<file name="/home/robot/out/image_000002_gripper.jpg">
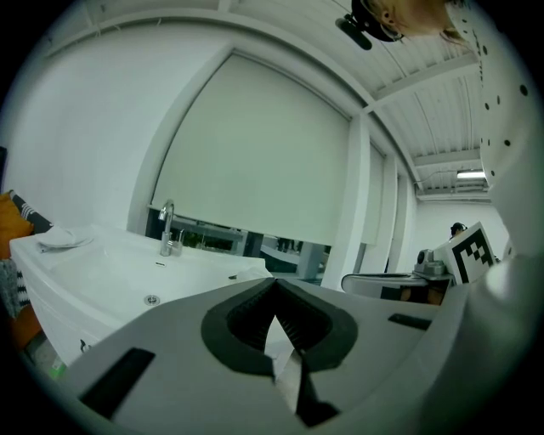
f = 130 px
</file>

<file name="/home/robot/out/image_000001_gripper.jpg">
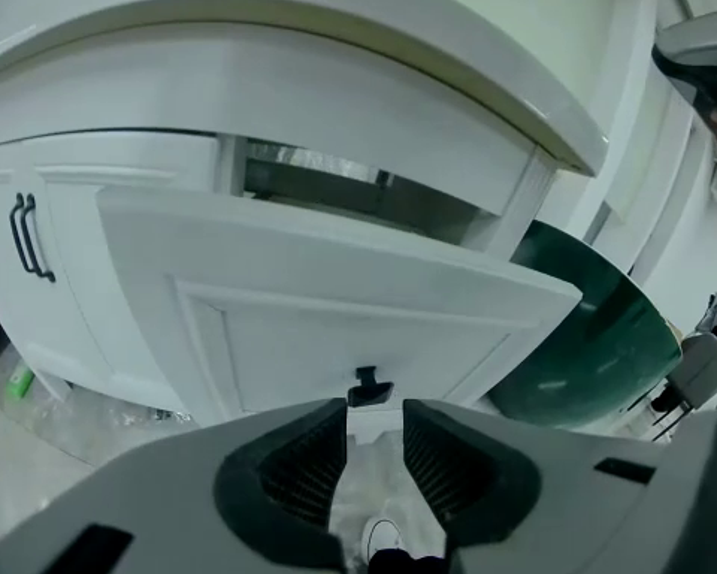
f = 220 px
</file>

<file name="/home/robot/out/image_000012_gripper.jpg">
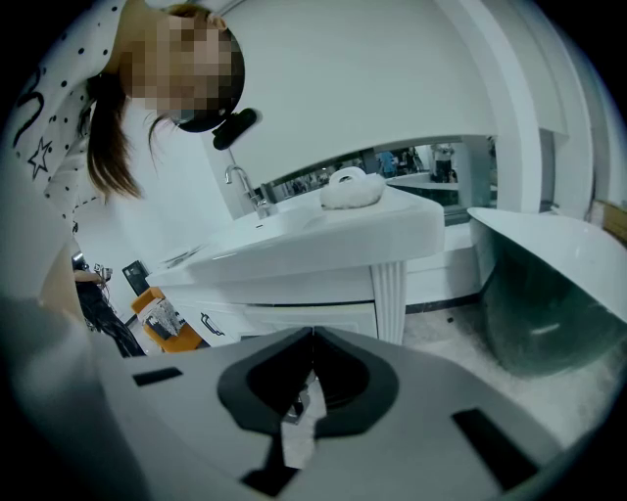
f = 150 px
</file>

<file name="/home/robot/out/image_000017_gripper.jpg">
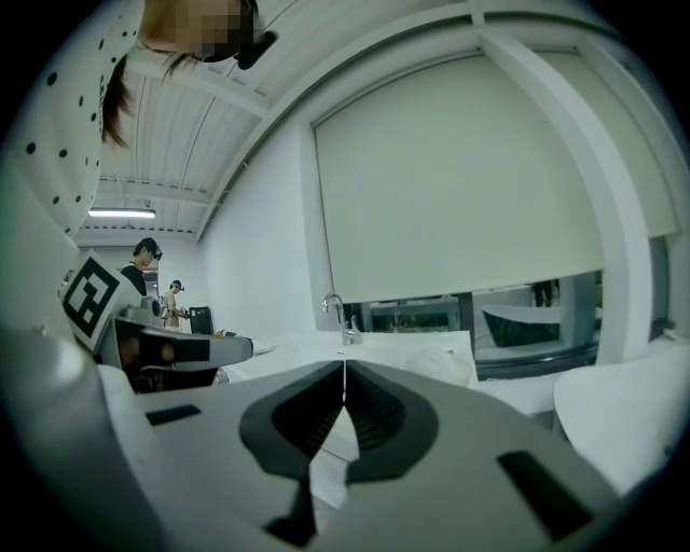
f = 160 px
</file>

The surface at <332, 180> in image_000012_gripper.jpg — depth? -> 36.5 centimetres
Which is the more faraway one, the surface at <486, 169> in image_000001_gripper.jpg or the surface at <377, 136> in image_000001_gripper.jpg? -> the surface at <486, 169> in image_000001_gripper.jpg
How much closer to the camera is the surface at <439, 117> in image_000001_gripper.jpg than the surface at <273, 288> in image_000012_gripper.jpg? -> 9.5 centimetres
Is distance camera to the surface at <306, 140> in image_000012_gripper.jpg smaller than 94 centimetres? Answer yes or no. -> yes
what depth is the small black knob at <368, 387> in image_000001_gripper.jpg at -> 14.7 centimetres
